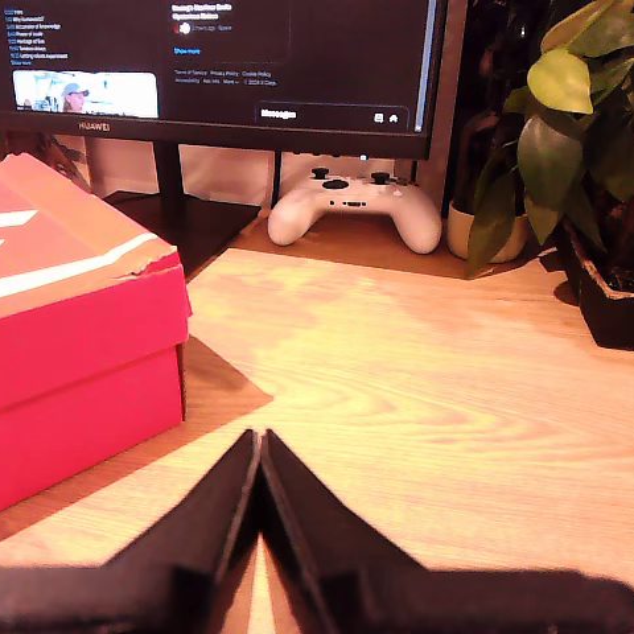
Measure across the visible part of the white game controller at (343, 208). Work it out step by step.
True size ≈ 15.0 cm
Endpoints: (276, 205), (441, 214)
Apparent size = √((441 - 276)² + (214 - 205)²) = 165 px
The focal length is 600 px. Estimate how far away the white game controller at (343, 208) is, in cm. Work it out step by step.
Depth = focal length × true size / apparent size = 600 × 15.0 / 165 = 54.5 cm
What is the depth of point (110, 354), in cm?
29.1
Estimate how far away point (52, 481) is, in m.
0.311
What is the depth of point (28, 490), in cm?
30.4
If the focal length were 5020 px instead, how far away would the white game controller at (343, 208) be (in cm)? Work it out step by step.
Depth = focal length × true size / apparent size = 5020 × 15.0 / 165 = 456.4 cm
